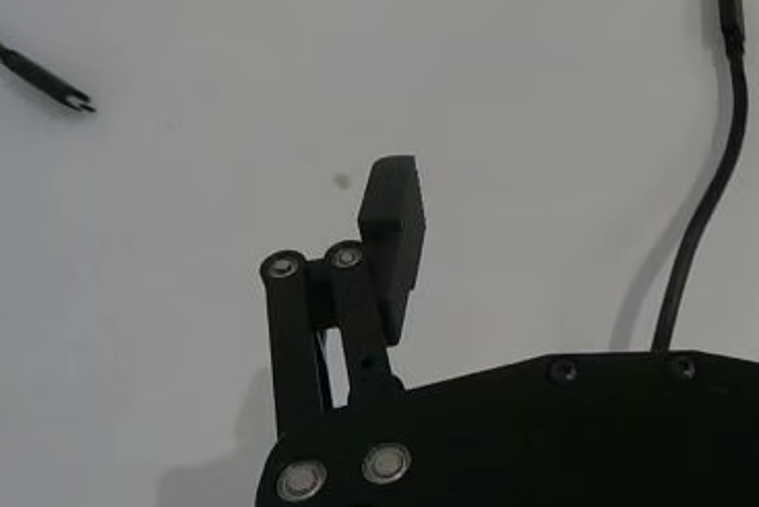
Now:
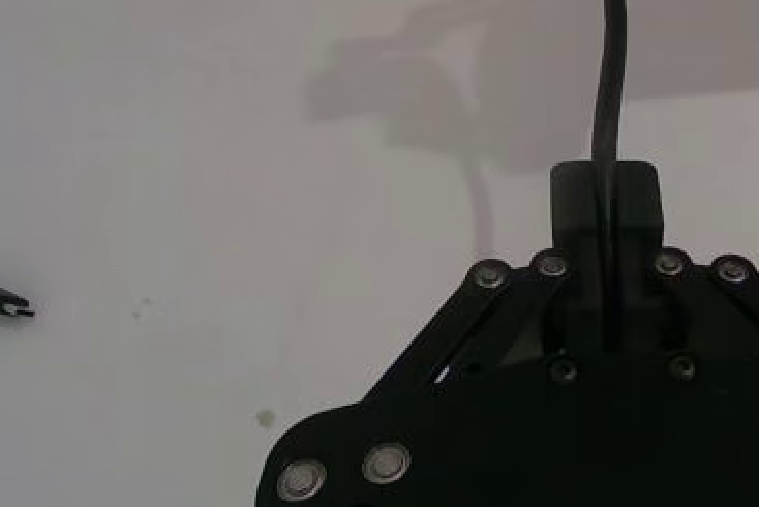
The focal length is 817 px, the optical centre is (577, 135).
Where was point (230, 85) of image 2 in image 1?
out of view
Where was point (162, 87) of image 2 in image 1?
out of view
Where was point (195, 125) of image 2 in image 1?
out of view
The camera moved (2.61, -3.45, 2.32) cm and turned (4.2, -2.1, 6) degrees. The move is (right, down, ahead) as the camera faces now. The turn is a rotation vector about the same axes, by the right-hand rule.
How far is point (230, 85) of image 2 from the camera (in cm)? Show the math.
In image 1: out of view, so can't triangulate
Depth ≈ 34.9 cm
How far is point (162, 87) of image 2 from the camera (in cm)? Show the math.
In image 1: out of view, so can't triangulate
Depth ≈ 35.8 cm
